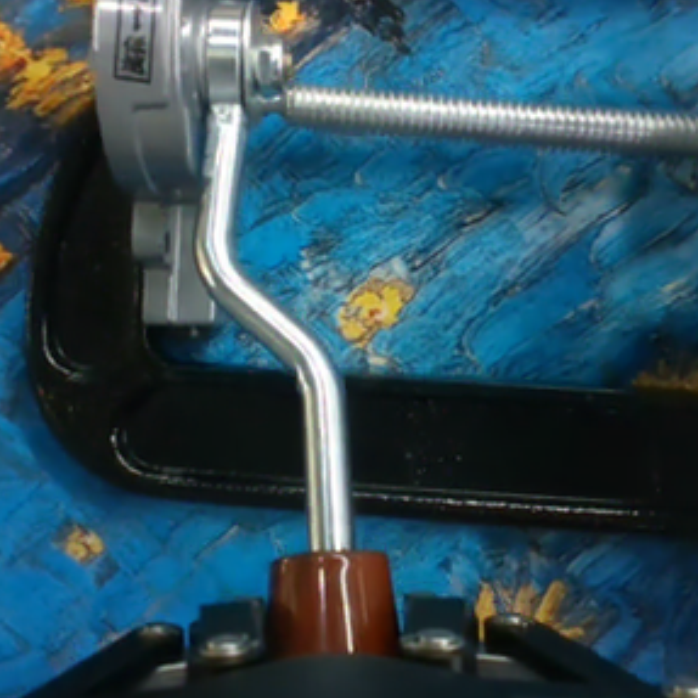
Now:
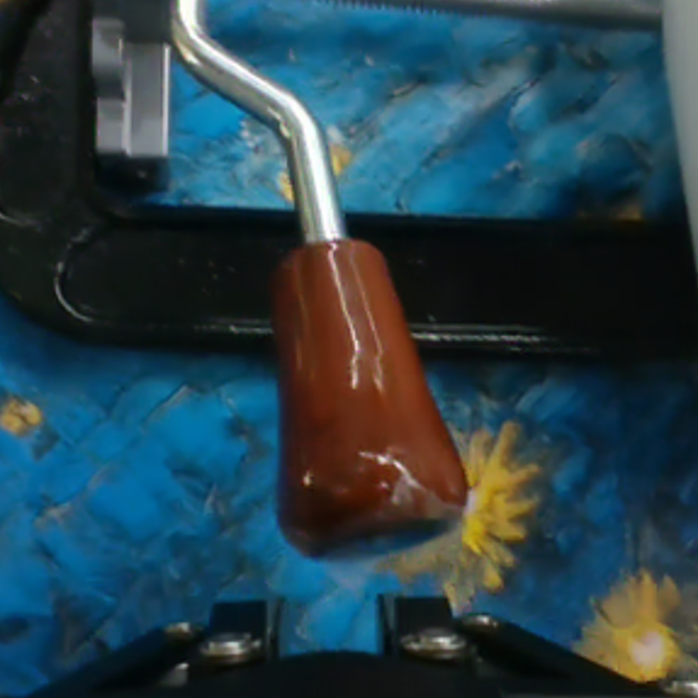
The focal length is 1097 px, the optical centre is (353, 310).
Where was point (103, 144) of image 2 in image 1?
[149, 313]
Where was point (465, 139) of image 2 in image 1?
[539, 275]
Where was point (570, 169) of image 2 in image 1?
[652, 315]
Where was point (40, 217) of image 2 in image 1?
[96, 366]
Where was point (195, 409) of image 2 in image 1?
[245, 548]
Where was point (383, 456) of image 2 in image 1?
out of view
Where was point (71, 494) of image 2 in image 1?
[129, 623]
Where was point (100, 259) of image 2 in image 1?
[153, 410]
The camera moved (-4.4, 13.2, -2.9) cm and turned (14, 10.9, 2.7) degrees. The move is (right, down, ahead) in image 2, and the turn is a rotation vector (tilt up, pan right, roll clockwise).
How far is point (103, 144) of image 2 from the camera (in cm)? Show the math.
In image 1: (149, 313)
Lens distortion: small
With the camera's turn undone = (149, 313) rotated by (-14, -10.9, -2.7) degrees = (-83, 612)
Disparity in y = 612 − 144 = 468 px
Pixels from centre = 612 − 310 = 302 px
Depth = (focal length × move down − pixels from centre × move ahead) ÷ disparity = (1097 × 13.2 − 302 × (-2.9)) ÷ 468 = (14480.4 − (-875.8)) ÷ 468 = 15356.2 ÷ 468 = 32.8 cm
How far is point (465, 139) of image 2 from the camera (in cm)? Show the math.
In image 1: (539, 275)
Lens distortion: small
With the camera's turn undone = (539, 275) rotated by (-14, -10.9, -2.7) degrees = (334, 542)
Disparity in y = 542 − 139 = 403 px
Pixels from centre = 542 − 310 = 232 px
Depth = (focal length × move down − pixels from centre × move ahead) ÷ disparity = (1097 × 13.2 − 232 × (-2.9)) ÷ 403 = (14480.4 − (-672.8)) ÷ 403 = 15153.2 ÷ 403 = 37.6 cm
